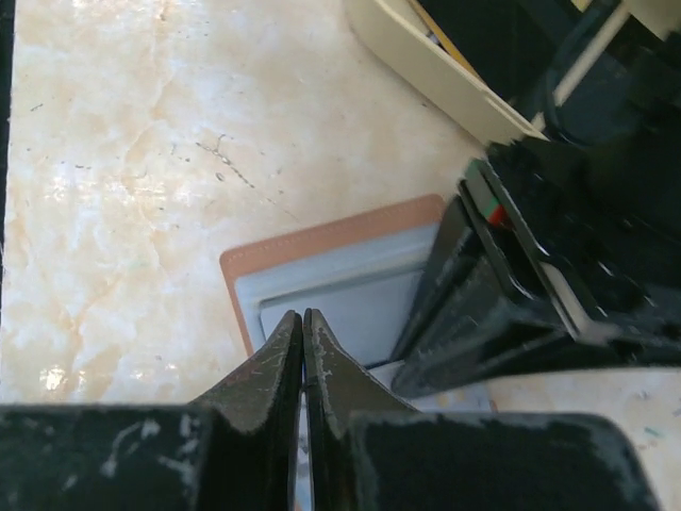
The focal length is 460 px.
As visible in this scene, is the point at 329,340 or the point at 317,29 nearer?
the point at 329,340

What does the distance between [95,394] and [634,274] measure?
0.676 feet

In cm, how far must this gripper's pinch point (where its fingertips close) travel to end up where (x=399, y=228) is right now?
7.6

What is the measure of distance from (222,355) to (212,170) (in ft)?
0.273

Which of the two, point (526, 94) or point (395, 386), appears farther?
point (526, 94)

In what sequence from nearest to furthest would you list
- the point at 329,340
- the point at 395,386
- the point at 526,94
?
the point at 329,340
the point at 395,386
the point at 526,94

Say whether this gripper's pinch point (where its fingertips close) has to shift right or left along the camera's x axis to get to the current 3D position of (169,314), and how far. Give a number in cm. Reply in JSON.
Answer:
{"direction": "left", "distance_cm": 6.4}

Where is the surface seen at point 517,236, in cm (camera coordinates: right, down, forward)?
(5.2, -0.5, 13.9)

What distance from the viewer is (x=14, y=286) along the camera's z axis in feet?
0.633

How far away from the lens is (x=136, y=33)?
7.92 inches

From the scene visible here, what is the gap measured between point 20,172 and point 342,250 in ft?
0.478

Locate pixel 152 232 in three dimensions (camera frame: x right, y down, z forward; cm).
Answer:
(-8.4, -1.0, 20.1)

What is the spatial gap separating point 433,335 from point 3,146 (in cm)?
19.9

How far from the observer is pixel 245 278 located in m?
0.191

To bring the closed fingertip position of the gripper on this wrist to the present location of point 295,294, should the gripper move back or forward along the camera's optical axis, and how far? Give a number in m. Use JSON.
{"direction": "forward", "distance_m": 0.038}

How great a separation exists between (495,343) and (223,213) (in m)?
0.127

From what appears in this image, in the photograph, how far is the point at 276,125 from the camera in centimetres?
20.9

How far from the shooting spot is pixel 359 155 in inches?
8.44

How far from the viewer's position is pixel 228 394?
0.081m

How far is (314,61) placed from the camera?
0.696 feet

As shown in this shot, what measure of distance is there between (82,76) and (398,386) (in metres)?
0.191

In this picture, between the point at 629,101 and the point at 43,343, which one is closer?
the point at 629,101

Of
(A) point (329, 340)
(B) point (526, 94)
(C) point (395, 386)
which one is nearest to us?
(A) point (329, 340)

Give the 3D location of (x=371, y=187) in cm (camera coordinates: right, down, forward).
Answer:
(1.4, -3.1, 21.5)

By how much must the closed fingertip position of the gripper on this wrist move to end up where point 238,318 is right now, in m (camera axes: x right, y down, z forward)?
(-0.034, 0.007, 0.058)

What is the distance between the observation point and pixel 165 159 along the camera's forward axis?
202mm

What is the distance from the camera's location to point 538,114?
0.211m
